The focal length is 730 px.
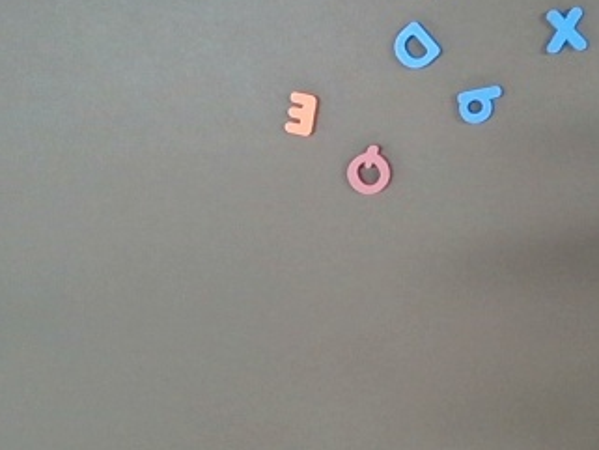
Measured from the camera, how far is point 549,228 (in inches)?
21.76

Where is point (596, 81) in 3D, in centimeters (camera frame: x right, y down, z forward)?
(22.5, -11.0, 52.3)

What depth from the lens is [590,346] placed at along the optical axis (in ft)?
1.854

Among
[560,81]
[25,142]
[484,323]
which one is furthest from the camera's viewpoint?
[25,142]

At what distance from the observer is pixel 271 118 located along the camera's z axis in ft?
1.895

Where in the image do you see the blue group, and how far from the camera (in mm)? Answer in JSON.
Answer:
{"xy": [402, 47], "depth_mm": 544}

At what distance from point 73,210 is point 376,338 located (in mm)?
268

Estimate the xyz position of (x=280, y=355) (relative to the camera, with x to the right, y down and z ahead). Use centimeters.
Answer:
(-1.4, 10.9, 61.7)

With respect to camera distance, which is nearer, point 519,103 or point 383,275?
point 519,103

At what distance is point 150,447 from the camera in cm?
65.7

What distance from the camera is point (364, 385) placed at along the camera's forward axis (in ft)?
1.996

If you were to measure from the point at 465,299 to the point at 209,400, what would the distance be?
235 millimetres

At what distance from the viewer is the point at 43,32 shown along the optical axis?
0.597 meters

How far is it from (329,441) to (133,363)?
0.179 m

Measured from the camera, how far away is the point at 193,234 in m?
0.609

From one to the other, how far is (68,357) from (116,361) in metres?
0.042

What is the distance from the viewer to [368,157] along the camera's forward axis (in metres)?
0.564

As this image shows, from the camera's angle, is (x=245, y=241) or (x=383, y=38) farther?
(x=245, y=241)
